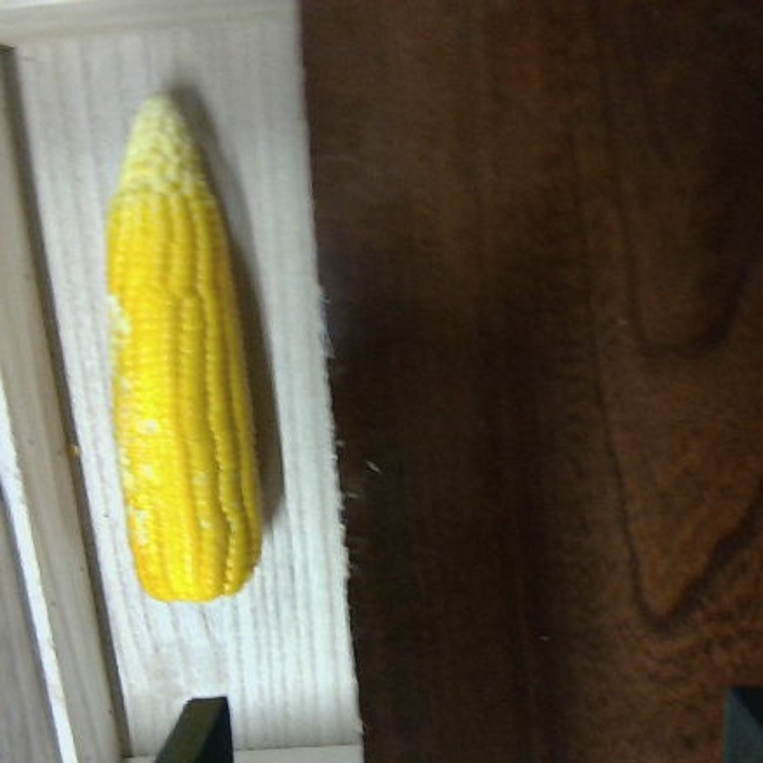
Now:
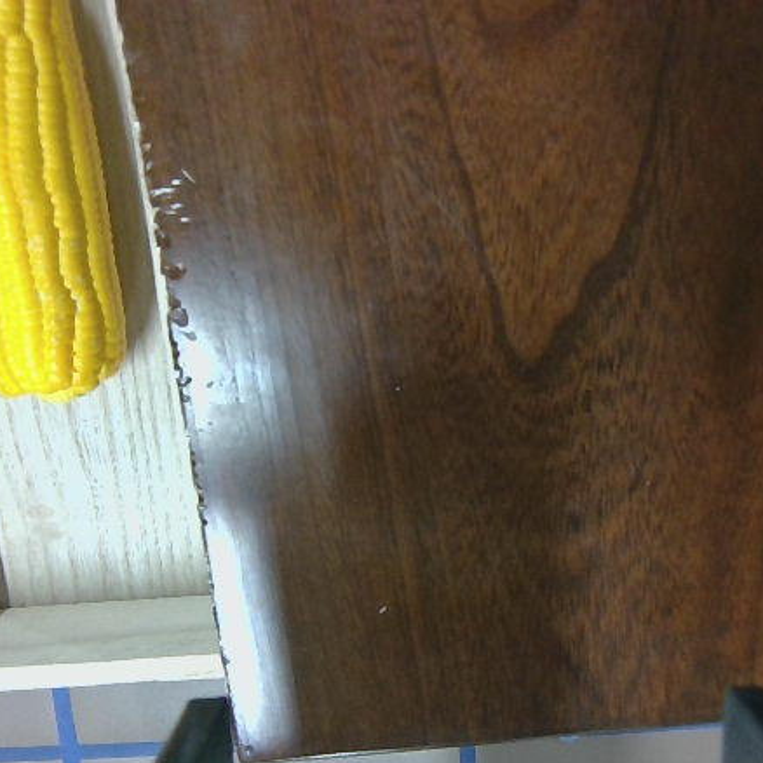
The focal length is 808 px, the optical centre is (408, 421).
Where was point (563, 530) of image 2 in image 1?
[679, 750]
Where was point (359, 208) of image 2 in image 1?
[522, 492]
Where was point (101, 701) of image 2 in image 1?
out of view
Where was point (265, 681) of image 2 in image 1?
out of view
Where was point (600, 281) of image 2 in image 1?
[727, 551]
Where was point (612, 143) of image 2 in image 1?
[747, 441]
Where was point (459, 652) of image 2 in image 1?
out of view
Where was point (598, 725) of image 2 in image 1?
out of view
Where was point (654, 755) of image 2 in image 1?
out of view
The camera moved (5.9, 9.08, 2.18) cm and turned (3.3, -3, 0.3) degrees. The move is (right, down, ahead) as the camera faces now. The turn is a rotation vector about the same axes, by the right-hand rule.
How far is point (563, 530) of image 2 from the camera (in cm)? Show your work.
In image 1: (679, 750)
Lens distortion: small
Corrected for the turn = (679, 750) rotated by (-3.3, 3, -0.3) degrees = (737, 811)
Disparity in y = 811 - 530 = 281 px
Pixels from centre = 811 - 421 = 390 px
Depth = (focal length * move down - pixels from centre * move ahead) / disparity = (808 * 9.08 - 390 * 2.18) / 281 = (7336.64 - 850.2) / 281 = 6486.44 / 281 = 23.1 cm
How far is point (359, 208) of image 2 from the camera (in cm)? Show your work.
In image 1: (522, 492)
Lens distortion: small
Corrected for the turn = (522, 492) rotated by (-3.3, 3, -0.3) degrees = (567, 539)
Disparity in y = 539 - 208 = 331 px
Pixels from centre = 539 - 421 = 118 px
Depth = (focal length * move down - pixels from centre * move ahead) / disparity = (808 * 9.08 - 118 * 2.18) / 331 = (7336.64 - 257.24) / 331 = 7079.4 / 331 = 21.4 cm
